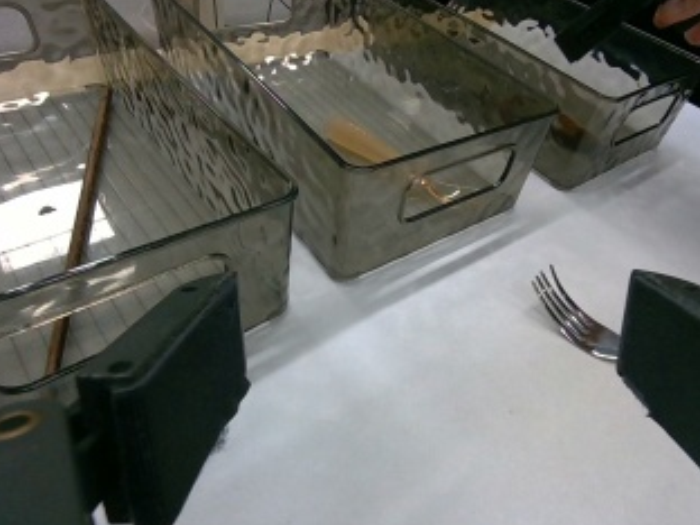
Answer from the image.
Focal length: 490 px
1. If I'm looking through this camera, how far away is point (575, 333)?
253 mm
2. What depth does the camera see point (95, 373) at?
66 mm
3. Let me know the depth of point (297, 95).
404 mm
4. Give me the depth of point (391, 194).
234 mm
